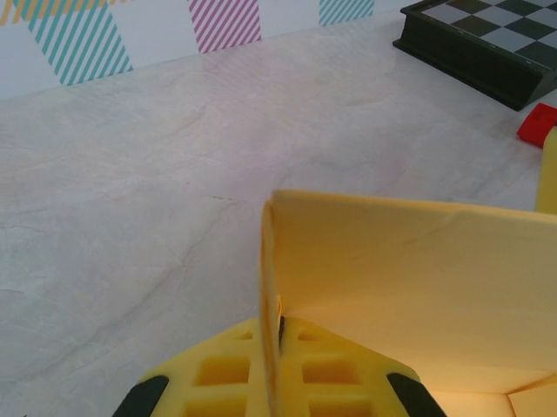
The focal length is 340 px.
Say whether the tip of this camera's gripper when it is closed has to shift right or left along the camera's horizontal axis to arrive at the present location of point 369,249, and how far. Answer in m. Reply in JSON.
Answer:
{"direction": "right", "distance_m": 0.026}

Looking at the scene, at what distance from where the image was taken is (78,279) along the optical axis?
25.4 centimetres

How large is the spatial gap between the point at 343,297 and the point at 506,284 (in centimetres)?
5.1

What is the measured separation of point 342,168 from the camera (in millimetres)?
311

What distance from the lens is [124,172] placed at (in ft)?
1.055

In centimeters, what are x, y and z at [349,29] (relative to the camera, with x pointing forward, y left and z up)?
(47.6, -10.6, 25.3)

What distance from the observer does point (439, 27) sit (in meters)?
0.385

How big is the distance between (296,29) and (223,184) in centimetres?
29.7

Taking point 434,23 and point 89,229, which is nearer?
point 89,229

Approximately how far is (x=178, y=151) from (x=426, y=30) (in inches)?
12.58

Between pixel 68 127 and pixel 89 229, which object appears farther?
pixel 68 127

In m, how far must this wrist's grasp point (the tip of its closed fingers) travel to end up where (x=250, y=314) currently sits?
0.143

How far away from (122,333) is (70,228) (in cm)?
11.2

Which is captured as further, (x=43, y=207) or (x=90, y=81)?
(x=90, y=81)

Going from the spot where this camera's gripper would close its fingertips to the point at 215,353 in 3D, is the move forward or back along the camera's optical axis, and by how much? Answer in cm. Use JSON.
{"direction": "back", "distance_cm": 2.3}

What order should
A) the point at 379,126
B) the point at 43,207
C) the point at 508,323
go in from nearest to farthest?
the point at 508,323, the point at 43,207, the point at 379,126

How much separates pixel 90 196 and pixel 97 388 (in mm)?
166

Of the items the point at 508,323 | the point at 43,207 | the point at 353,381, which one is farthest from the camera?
the point at 43,207

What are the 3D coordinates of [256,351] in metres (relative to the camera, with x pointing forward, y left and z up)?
(0.071, 0.004, -0.029)

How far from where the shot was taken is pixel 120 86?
0.414 m

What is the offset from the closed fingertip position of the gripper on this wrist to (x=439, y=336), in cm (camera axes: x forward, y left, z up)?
(4.4, -6.6, -1.6)

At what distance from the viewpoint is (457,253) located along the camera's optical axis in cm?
9.6

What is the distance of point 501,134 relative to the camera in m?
0.329

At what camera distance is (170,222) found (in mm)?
282

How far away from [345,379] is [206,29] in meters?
0.462

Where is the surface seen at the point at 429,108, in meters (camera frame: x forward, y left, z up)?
(0.360, -0.165, 0.108)

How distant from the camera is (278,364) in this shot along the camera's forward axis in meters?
0.066
